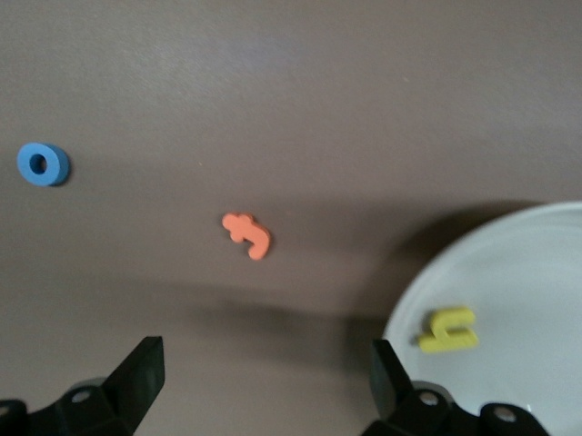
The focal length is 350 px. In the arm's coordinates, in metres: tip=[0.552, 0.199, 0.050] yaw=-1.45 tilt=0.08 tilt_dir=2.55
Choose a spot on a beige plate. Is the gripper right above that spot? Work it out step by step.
Beige plate: at (546, 272)
Where the gripper would land: (279, 299)
Offset right in the image ≈ 0.156 m
Offset up in the image ≈ 0.019 m
Image right, in the arm's axes = (cos(yaw), sin(yaw)) = (cos(-1.45), sin(-1.45)) = (0.121, -0.993)
Image up, in the arm's axes = (-sin(yaw), cos(yaw)) = (0.993, 0.121)
Move = offset right × image right + offset up × image up = 0.156 × (0.121, -0.993) + 0.019 × (0.993, 0.121) = (0.038, -0.153) m
Target = tip + move = (0.552, 0.199) + (0.038, -0.153) = (0.590, 0.046) m
Length of the move = √(0.038² + (-0.153)²) = 0.158 m
Lined up (within 0.02 m)? 0.158 ≥ 0.02, so no
